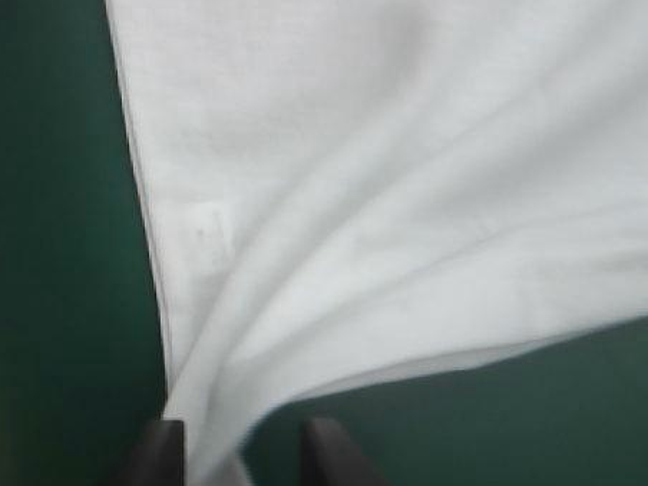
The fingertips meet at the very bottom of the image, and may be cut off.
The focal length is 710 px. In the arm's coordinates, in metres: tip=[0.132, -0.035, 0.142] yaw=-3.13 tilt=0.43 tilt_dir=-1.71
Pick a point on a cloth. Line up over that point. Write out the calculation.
Cloth: at (347, 202)
Where the gripper would land: (234, 427)
Offset right in the image ≈ 0.033 m
Offset up in the image ≈ 0.056 m
Image right, in the arm's axes = (cos(yaw), sin(yaw)) = (cos(-3.13), sin(-3.13)) = (-1.000, -0.012)
Image up, in the arm's axes = (-sin(yaw), cos(yaw)) = (0.012, -1.000)
Move = offset right · image right + offset up · image up = 0.033 · (-1.000, -0.012) + 0.056 · (0.012, -1.000) = (-0.032, -0.056) m
New position = tip + move = (0.132, -0.035) + (-0.032, -0.056) = (0.100, -0.091) m
Distance to move = √((-0.032)² + (-0.056)²) = 0.064 m
Lined up before the move (within 0.02 m)? 0.064 ≥ 0.02, so no
